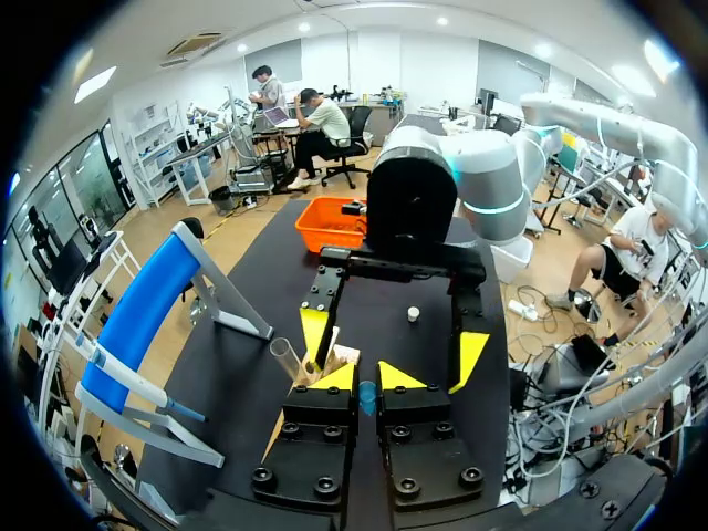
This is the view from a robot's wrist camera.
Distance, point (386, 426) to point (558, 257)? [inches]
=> Around 98.4 inches.
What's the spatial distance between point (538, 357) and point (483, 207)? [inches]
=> I'd say 42.9 inches.
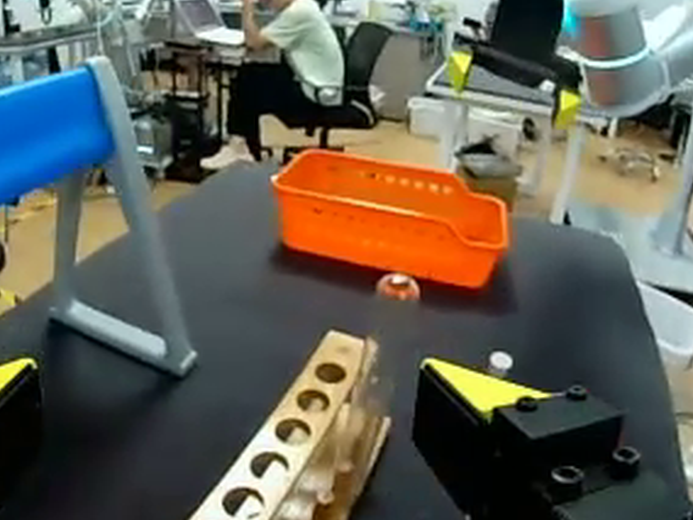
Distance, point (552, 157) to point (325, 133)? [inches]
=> Around 76.2 inches.
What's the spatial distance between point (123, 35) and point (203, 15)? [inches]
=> I'd say 19.6 inches.
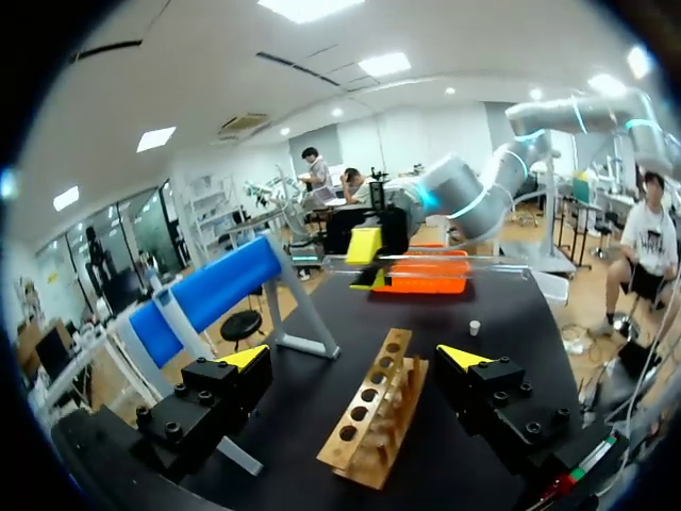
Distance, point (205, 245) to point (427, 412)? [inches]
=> Around 180.8 inches.
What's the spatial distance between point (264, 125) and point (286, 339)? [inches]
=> I'd say 188.5 inches.
